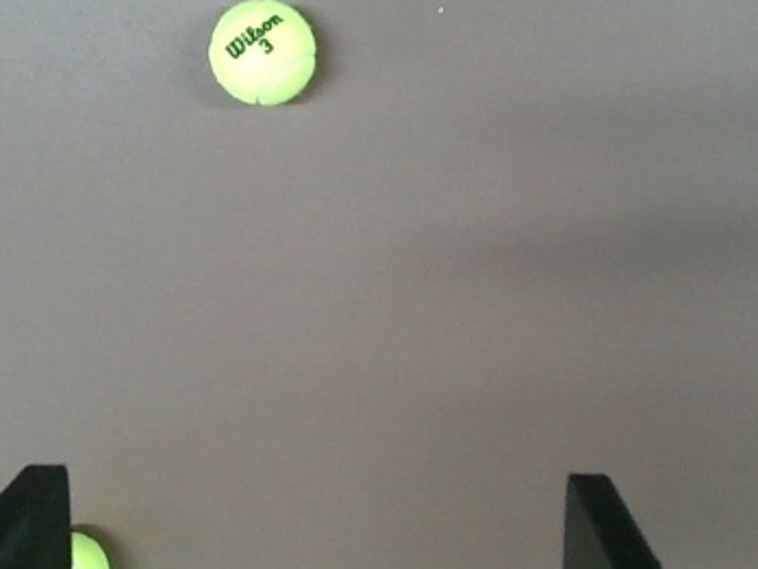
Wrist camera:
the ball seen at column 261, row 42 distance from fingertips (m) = 0.40
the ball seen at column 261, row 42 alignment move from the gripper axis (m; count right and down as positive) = [-0.06, -0.13]
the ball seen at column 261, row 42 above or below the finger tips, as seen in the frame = above
